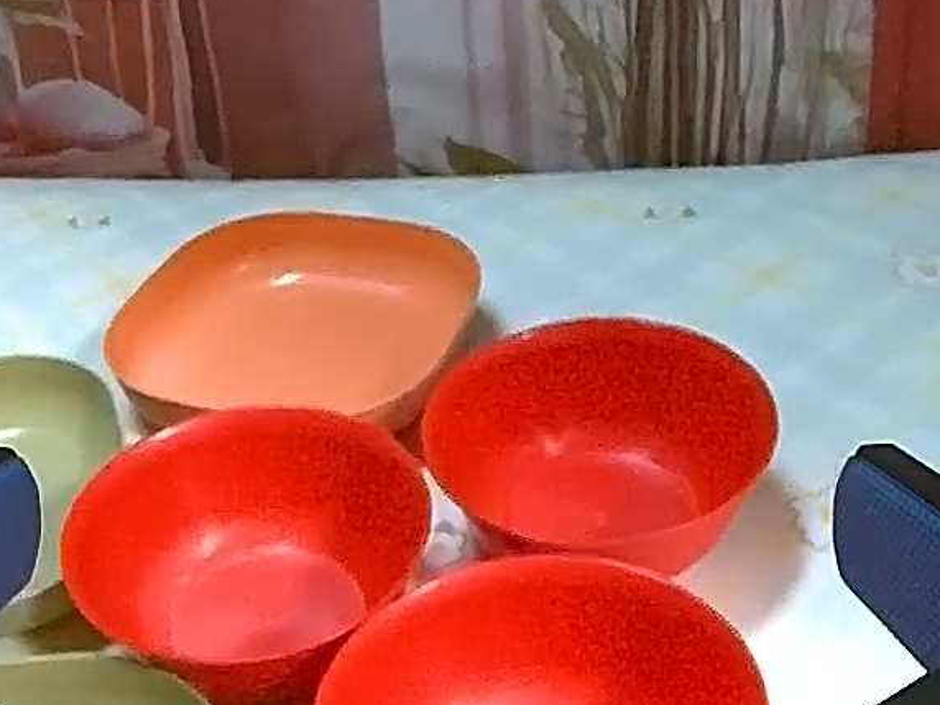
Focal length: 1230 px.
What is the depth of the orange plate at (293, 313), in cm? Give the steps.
Actual size ≈ 15.2 cm
Edges: (114, 316), (472, 323)
Size in the image = √((472 - 114)² + (323 - 316)²) = 358 px
Depth = focal length × actual size / size in the image = 1230 × 15.2 / 358 = 52.2 cm
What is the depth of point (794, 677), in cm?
34.5
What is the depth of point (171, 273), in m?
0.538
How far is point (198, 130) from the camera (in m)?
0.770
